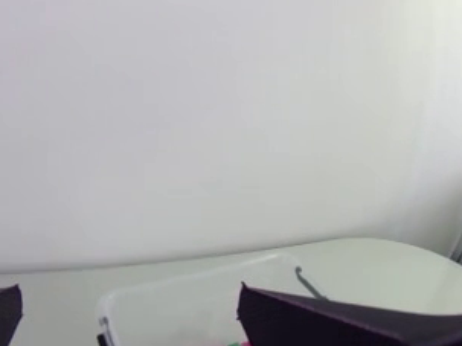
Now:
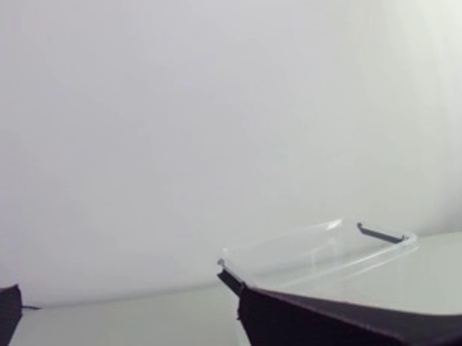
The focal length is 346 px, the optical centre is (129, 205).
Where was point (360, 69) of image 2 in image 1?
[346, 40]
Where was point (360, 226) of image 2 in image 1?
[298, 271]
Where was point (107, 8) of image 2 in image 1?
out of view
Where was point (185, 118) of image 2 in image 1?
[94, 61]
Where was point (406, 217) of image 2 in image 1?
[345, 214]
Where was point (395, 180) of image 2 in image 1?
[347, 175]
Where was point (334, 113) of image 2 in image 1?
[298, 86]
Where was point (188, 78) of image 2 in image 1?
[108, 6]
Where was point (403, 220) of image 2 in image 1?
[341, 217]
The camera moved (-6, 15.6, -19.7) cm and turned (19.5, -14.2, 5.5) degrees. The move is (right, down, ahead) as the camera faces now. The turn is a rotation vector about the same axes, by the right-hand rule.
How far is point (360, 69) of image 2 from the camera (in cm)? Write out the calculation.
In image 1: (346, 40)
Lens distortion: too large to triangulate
Depth: about 71.5 cm
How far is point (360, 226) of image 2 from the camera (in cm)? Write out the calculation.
In image 1: (298, 271)
Lens distortion: too large to triangulate
Depth: about 50.7 cm
